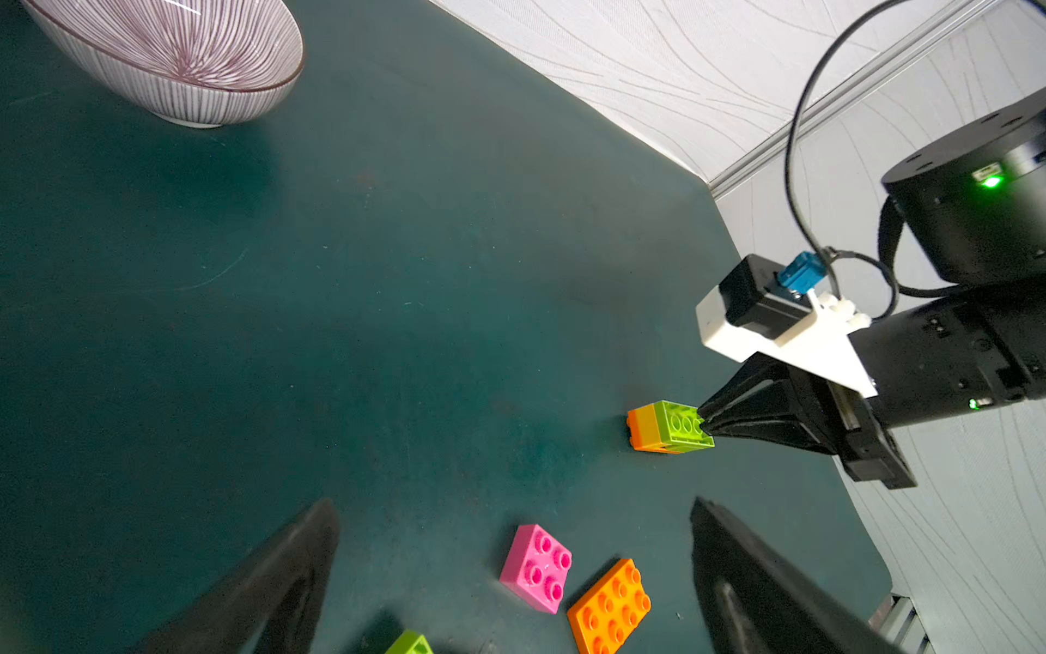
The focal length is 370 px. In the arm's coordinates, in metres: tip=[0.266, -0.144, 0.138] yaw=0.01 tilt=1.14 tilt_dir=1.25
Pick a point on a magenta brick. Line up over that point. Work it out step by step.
Magenta brick: pixel (539, 559)
Going straight down, the gripper lands at: (375, 543)
Offset right in the image ≈ 0.091 m
Offset up in the image ≈ -0.007 m
Image right, in the arm's axes = (cos(yaw), sin(yaw)) = (cos(0.01), sin(0.01)) = (1.000, 0.010)
Image up, in the arm's axes = (-sin(yaw), cos(yaw)) = (-0.010, 1.000)
Move = offset right × image right + offset up × image up = 0.091 × (1.000, 0.010) + (-0.007) × (-0.010, 1.000) = (0.091, -0.006) m
Target = tip + move = (0.266, -0.144) + (0.091, -0.006) = (0.357, -0.150) m
Length of the move = √(0.091² + (-0.006)²) = 0.091 m
Already lined up (within 0.02 m)? 0.091 ≥ 0.02, so no
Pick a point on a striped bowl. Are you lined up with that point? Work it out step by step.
Striped bowl: pixel (205, 62)
Going straight down, the gripper lands at: (375, 543)
Offset right in the image ≈ -0.156 m
Offset up in the image ≈ 0.237 m
Image right, in the arm's axes = (cos(yaw), sin(yaw)) = (cos(0.01), sin(0.01)) = (1.000, 0.010)
Image up, in the arm's axes = (-sin(yaw), cos(yaw)) = (-0.010, 1.000)
Move = offset right × image right + offset up × image up = -0.156 × (1.000, 0.010) + 0.237 × (-0.010, 1.000) = (-0.158, 0.235) m
Target = tip + move = (0.266, -0.144) + (-0.158, 0.235) = (0.108, 0.091) m
Length of the move = √((-0.158)² + 0.235²) = 0.283 m
Lined up (within 0.02 m)? 0.283 ≥ 0.02, so no
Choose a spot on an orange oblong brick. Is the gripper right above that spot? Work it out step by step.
Orange oblong brick: pixel (612, 609)
Going straight down, the gripper lands at: (375, 543)
Offset right in the image ≈ 0.151 m
Offset up in the image ≈ -0.032 m
Image right, in the arm's axes = (cos(yaw), sin(yaw)) = (cos(0.01), sin(0.01)) = (1.000, 0.010)
Image up, in the arm's axes = (-sin(yaw), cos(yaw)) = (-0.010, 1.000)
Move = offset right × image right + offset up × image up = 0.151 × (1.000, 0.010) + (-0.032) × (-0.010, 1.000) = (0.151, -0.030) m
Target = tip + move = (0.266, -0.144) + (0.151, -0.030) = (0.417, -0.174) m
Length of the move = √(0.151² + (-0.030)²) = 0.154 m
Lined up (within 0.02 m)? 0.154 ≥ 0.02, so no
